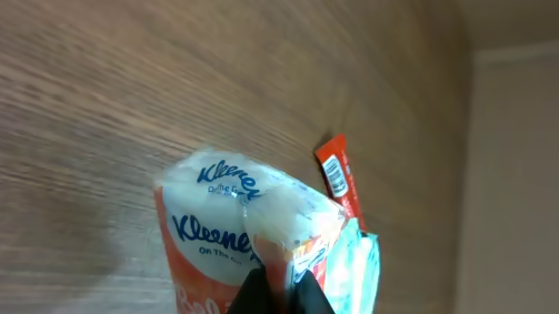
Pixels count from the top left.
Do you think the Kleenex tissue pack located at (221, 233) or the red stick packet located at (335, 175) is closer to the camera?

Kleenex tissue pack

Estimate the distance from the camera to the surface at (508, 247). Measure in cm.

61.3

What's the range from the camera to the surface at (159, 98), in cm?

17.0

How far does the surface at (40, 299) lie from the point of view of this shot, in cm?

13.3

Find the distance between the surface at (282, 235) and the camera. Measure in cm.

8.5

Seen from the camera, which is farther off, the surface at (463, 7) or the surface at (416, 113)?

surface at (463, 7)

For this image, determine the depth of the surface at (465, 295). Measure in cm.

63.3

